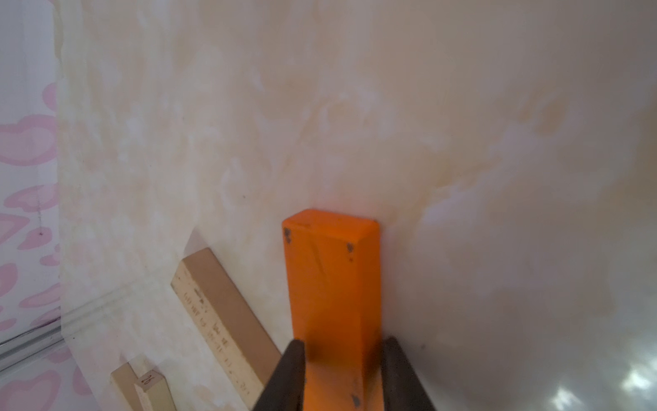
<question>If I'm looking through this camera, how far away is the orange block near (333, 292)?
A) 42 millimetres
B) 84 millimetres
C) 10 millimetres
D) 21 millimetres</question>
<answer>B) 84 millimetres</answer>
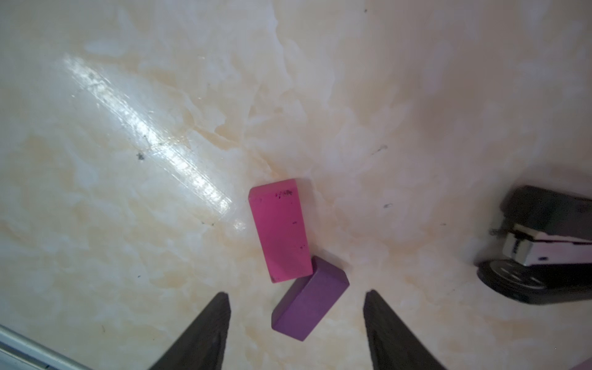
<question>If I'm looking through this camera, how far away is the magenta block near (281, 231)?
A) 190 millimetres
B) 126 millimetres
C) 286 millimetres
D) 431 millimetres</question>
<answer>B) 126 millimetres</answer>
